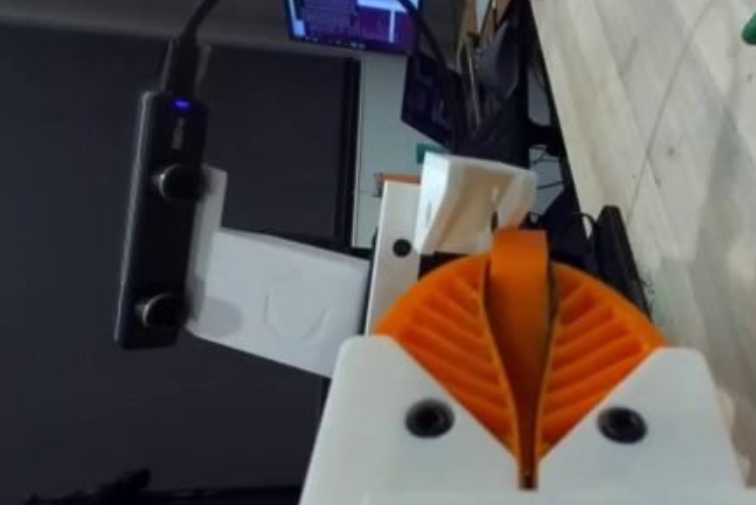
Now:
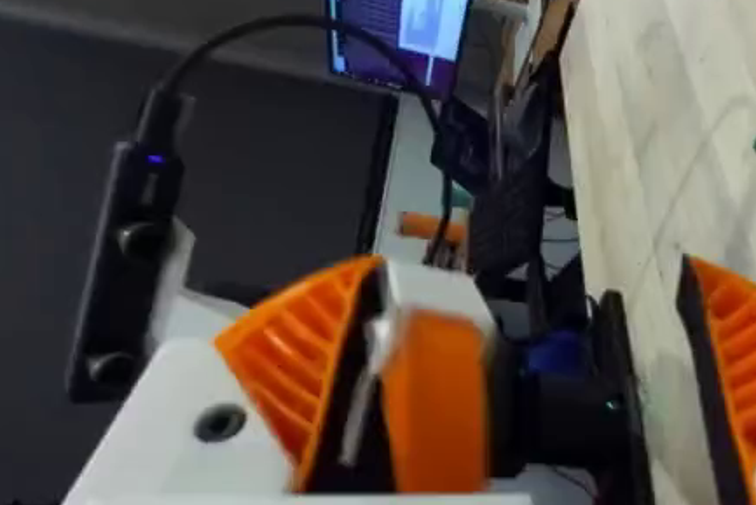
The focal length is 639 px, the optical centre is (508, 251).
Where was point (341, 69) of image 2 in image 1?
[301, 33]
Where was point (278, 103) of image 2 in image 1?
[238, 77]
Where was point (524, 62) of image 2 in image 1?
[487, 8]
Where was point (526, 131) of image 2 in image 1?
[502, 70]
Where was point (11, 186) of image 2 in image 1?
out of view
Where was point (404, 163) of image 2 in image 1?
[373, 126]
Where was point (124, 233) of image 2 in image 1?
[160, 176]
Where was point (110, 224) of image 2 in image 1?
[146, 170]
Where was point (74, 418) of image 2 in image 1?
[77, 411]
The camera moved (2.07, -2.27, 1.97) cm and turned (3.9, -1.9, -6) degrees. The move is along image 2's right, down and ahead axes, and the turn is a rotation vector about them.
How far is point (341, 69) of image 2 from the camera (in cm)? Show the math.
In image 1: (301, 33)
Lens distortion: small
With the camera's turn undone = (301, 33) rotated by (-3.9, 1.9, 6) degrees = (349, 64)
Disparity in x = 349 - 341 = 8 px, too small to triangulate
Depth ≈ 175.8 cm
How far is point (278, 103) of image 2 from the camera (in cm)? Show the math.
In image 1: (238, 77)
Lens distortion: small
With the camera's turn undone = (238, 77) rotated by (-3.9, 1.9, 6) degrees = (284, 100)
Disparity in x = 284 - 278 = 6 px, too small to triangulate
Depth ≈ 297.0 cm
